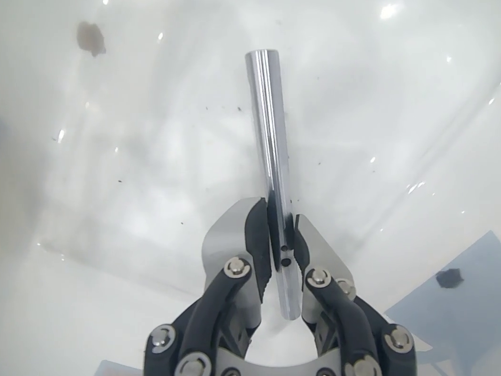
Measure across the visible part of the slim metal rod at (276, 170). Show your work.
Actual span ≈ 15.7 cm
Edge pixels: (261, 50), (296, 318)
Span in pixels = √((296 − 261)² + (318 − 50)²) = 270 px
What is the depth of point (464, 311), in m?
0.211
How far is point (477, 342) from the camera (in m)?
0.241
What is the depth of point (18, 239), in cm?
13.8
